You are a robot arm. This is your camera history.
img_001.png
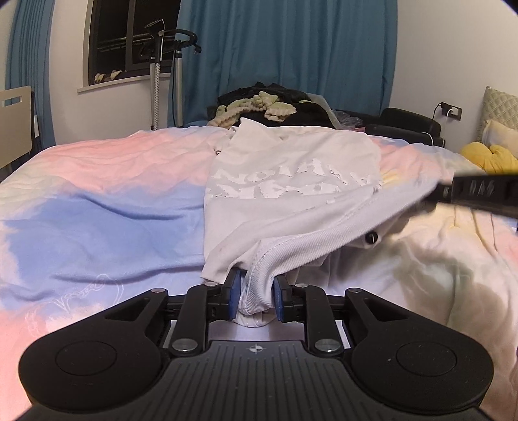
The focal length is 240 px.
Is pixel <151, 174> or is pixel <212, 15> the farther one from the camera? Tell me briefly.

Pixel <212, 15> is deeper.

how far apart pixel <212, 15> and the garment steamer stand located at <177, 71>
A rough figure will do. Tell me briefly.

0.55 m

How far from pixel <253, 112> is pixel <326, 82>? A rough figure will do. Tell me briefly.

About 0.73 m, straight-line.

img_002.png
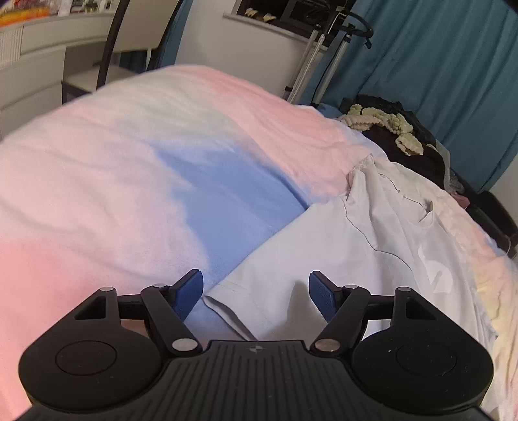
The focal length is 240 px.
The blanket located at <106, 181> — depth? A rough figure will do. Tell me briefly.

That's 0.16 m.

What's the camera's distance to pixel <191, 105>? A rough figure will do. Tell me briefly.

0.30 m from the camera.

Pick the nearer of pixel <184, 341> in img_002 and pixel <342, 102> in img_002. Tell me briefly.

The closer one is pixel <184, 341> in img_002.

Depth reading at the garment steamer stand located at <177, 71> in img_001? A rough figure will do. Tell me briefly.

About 1.06 m from the camera.

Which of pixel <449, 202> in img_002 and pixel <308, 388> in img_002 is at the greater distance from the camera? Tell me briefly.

Pixel <449, 202> in img_002 is more distant.

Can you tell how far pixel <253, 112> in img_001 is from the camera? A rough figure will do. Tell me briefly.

1.27 m, roughly.

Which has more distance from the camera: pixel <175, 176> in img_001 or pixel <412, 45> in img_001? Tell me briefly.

I'd go with pixel <412, 45> in img_001.

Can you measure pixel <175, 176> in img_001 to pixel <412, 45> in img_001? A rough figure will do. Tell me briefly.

Approximately 2.08 m.

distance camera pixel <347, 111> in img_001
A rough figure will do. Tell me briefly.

I'd estimate 1.70 m.

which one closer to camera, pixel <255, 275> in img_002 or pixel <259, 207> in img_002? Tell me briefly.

Pixel <255, 275> in img_002, it seems.

